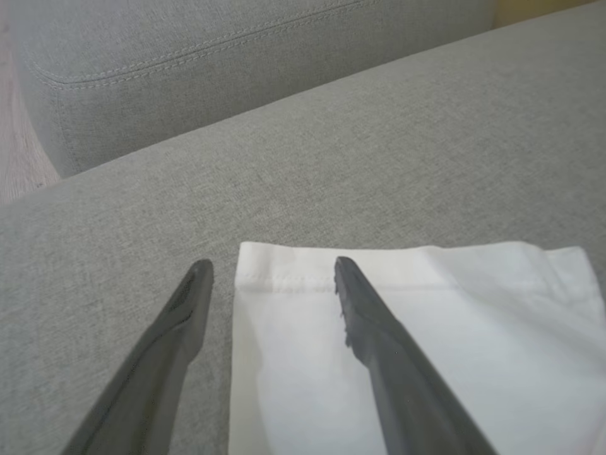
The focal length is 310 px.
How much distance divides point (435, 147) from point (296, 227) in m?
0.080

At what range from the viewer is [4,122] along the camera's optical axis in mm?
632

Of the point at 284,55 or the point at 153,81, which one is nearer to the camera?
the point at 153,81

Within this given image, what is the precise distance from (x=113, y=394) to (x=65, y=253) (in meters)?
0.095

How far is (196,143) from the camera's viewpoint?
159mm

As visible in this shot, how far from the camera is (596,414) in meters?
0.089

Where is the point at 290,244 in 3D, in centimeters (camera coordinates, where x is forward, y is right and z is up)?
(12.4, -0.5, -0.7)

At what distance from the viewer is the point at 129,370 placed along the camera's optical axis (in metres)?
0.060

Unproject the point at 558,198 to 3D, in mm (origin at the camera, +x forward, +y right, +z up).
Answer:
(139, 108, 12)

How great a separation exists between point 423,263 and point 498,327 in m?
0.031

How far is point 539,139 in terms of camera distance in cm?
15.8

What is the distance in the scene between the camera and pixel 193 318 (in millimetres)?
77

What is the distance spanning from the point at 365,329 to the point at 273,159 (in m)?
0.098

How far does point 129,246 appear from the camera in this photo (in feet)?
0.406

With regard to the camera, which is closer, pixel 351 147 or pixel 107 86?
pixel 351 147

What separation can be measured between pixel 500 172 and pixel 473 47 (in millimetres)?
115

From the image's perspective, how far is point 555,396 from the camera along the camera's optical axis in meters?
0.092

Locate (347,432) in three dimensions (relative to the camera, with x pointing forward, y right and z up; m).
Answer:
(0.090, 0.013, -0.061)

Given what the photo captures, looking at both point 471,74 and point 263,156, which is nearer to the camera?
point 263,156

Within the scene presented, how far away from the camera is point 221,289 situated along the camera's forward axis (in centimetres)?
11.3

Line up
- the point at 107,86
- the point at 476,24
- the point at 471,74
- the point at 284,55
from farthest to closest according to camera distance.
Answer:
the point at 476,24, the point at 284,55, the point at 107,86, the point at 471,74

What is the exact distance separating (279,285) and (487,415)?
0.245 ft

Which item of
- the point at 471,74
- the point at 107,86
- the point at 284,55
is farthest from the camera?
the point at 284,55
